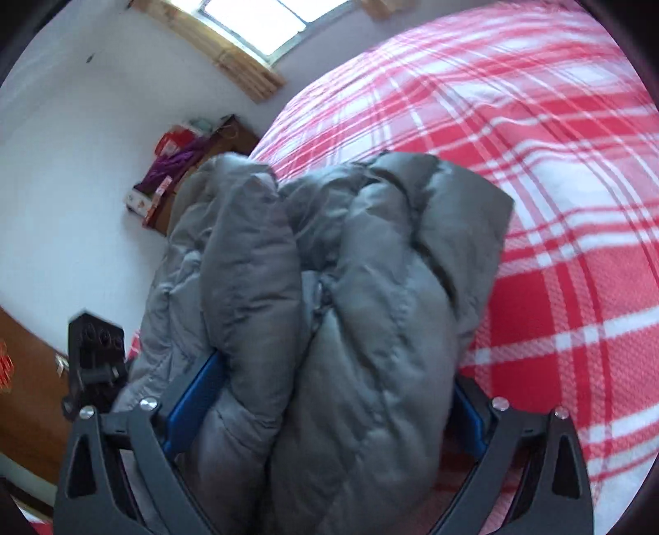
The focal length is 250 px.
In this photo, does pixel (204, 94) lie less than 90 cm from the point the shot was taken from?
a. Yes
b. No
b

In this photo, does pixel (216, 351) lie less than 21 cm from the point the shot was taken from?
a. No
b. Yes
b

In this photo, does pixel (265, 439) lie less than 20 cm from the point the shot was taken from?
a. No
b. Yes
b

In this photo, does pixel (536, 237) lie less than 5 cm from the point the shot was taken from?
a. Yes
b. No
b

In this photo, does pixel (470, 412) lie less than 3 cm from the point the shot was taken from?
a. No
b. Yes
a

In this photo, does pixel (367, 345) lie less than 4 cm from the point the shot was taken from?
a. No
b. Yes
a

